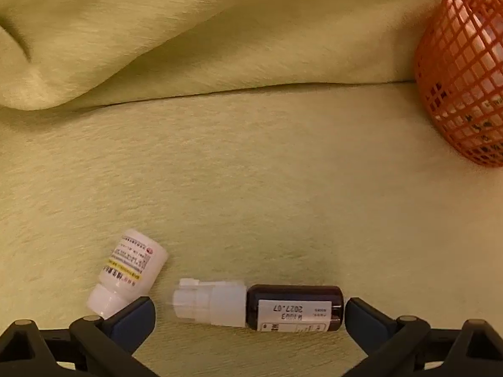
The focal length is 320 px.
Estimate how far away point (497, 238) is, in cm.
19.1
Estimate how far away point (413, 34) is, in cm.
20.8
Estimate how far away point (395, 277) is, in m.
0.180
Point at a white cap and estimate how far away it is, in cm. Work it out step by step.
Position in the image: (220, 304)
Edges: (208, 323), (210, 282)
Size in pixels = √((210 − 208)² + (323 − 282)²) = 41 px
Physical size ≈ 2.0 cm
Distance = focal length × physical size / size in pixels = 320 × 2.0 / 41 = 15.6 cm
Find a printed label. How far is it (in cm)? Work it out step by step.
Position in the image: (276, 315)
Edges: (258, 315), (330, 317)
Size in pixels = √((330 − 258)² + (317 − 315)²) = 72 px
Physical size ≈ 3.3 cm
Distance = focal length × physical size / size in pixels = 320 × 3.3 / 72 = 14.7 cm
